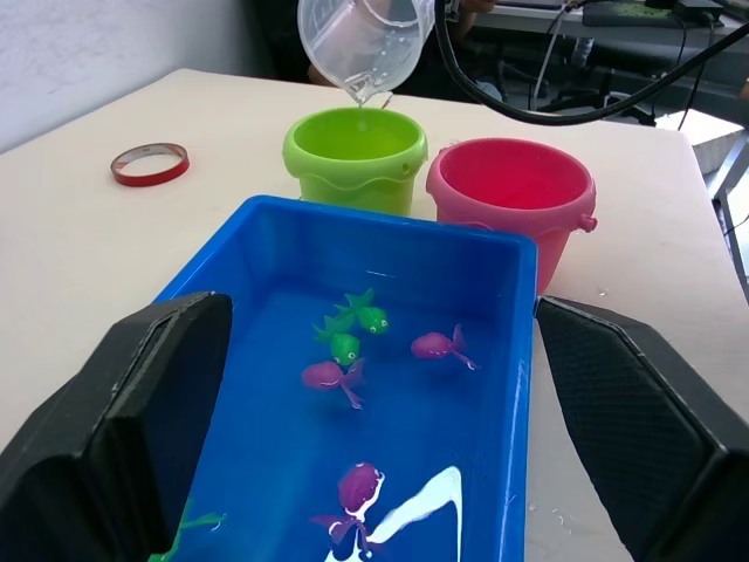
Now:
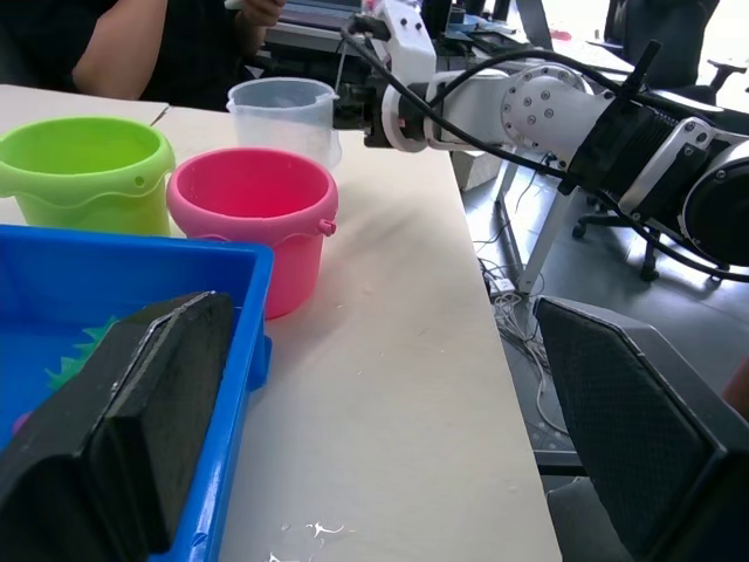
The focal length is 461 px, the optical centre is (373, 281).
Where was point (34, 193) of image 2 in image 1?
[322, 176]
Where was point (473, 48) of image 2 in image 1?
[721, 17]
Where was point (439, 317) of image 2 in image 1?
[686, 328]
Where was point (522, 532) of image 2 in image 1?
out of view
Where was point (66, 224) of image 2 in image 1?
[339, 202]
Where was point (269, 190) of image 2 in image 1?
[512, 180]
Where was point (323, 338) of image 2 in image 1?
hidden
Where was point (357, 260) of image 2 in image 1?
[589, 257]
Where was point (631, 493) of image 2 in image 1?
on the gripper
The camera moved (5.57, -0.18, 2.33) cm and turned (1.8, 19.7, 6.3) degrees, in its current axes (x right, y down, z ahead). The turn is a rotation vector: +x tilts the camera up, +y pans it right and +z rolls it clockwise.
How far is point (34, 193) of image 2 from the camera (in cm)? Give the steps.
In image 1: (322, 176)
Lens distortion: small
Without the rotation = (322, 176) rotated by (-1.8, -19.7, -6.3) degrees = (137, 197)
Disparity in x = 137 - 34 = 103 px
Pixels from centre = 137 - 373 = -236 px
Depth = (focal length · move right - pixels from centre · move ahead) / disparity = (461 · 5.57 - (-236) · 2.33) / 103 = (2567.77 - (-549.88)) / 103 = 3117.65 / 103 = 30.3 cm
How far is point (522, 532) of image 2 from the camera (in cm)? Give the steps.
In image 1: out of view, so can't triangulate
Depth by eye ≈ 23.5 cm
